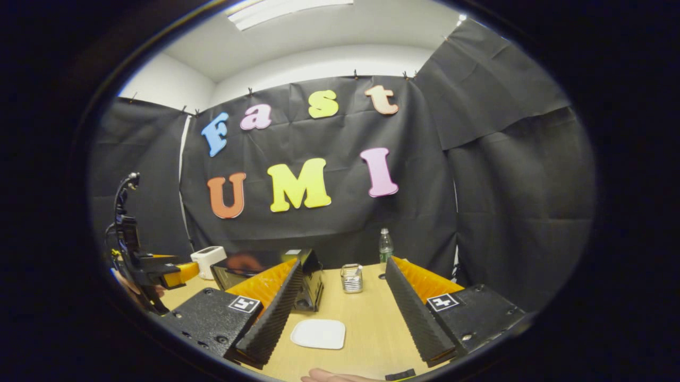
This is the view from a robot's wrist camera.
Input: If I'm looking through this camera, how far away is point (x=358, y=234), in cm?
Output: 87.3
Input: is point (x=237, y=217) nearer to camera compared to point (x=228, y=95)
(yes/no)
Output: yes
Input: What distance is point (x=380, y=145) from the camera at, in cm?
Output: 90.5
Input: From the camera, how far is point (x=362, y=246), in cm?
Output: 87.1
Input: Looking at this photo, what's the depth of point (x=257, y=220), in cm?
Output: 84.9
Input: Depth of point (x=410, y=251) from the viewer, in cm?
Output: 89.3
